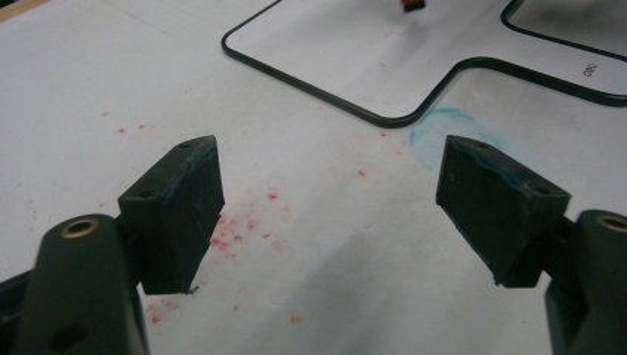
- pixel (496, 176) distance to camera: 0.081 metres
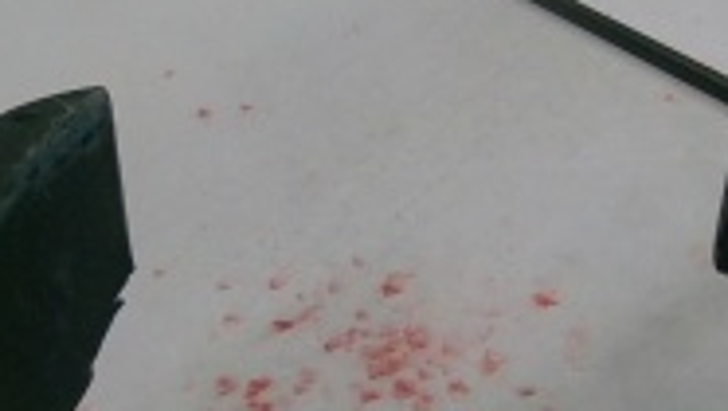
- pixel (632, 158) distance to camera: 0.192 metres
